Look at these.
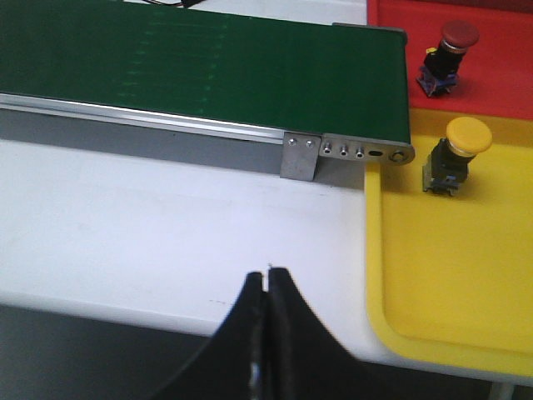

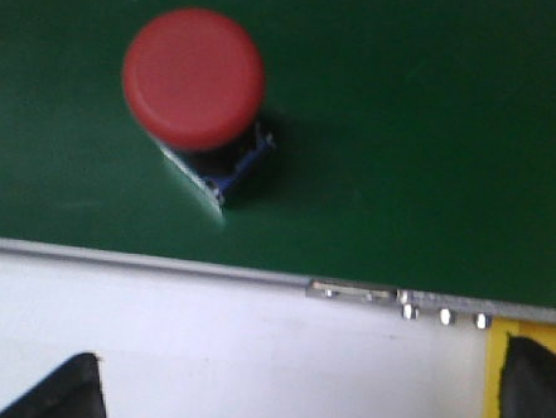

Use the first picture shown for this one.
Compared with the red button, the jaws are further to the left in the image.
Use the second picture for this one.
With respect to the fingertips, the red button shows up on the left side of the frame.
